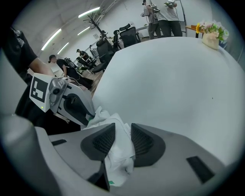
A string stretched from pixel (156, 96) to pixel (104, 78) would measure 25.3 cm.
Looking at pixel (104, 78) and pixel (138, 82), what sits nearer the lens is pixel (138, 82).
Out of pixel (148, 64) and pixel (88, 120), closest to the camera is pixel (88, 120).
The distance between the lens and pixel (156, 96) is 12.8 cm.
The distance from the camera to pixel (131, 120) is 12.8 cm.
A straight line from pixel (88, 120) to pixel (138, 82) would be 19.7 cm long.
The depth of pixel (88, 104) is 14.8 cm.
